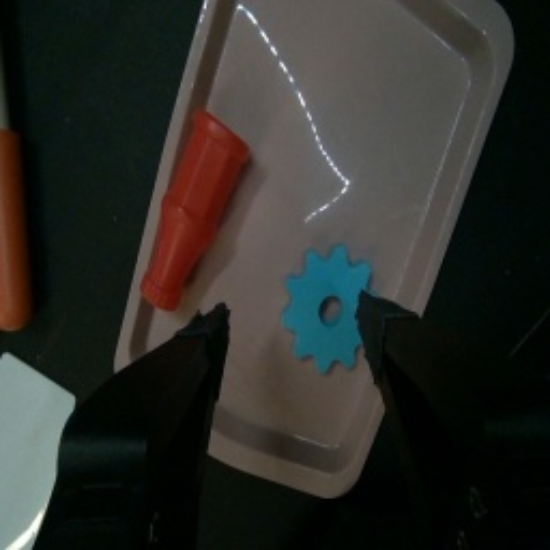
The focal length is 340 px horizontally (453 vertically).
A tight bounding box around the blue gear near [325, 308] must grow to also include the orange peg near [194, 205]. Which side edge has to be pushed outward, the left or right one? Left
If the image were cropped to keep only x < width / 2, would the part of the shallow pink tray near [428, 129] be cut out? Yes
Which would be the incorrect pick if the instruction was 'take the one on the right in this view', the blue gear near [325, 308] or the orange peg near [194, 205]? The orange peg
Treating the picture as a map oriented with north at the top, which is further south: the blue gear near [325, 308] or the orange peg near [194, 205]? The blue gear
